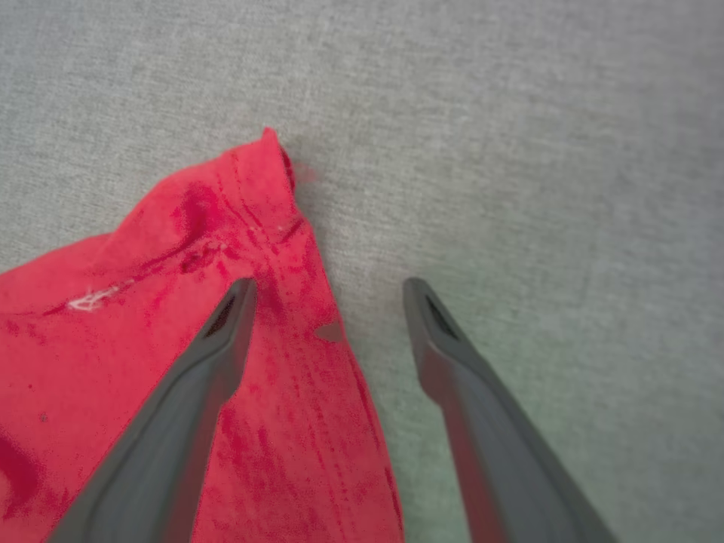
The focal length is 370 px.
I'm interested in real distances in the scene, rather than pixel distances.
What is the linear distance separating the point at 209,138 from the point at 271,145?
38mm

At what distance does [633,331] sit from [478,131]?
0.071 metres

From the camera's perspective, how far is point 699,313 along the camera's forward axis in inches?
4.24

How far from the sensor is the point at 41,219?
120 mm

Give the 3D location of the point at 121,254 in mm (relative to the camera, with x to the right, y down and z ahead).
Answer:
(-73, -5, 104)

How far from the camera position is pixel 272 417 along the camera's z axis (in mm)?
110

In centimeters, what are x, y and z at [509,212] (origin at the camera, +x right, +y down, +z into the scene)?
(4.2, -1.7, 11.1)

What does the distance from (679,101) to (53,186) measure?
0.205 m

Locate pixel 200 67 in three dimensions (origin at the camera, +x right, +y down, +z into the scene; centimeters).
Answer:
(-5.5, -7.0, 11.9)

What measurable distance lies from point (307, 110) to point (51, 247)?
103mm

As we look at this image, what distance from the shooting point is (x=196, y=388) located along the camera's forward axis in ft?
0.222

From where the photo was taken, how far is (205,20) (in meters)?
0.120

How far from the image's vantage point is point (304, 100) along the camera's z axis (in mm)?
116

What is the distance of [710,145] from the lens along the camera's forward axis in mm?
110

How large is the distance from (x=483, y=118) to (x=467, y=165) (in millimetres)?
15

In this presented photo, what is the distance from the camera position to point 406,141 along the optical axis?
0.113 meters

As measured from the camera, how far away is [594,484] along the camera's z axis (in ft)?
0.354
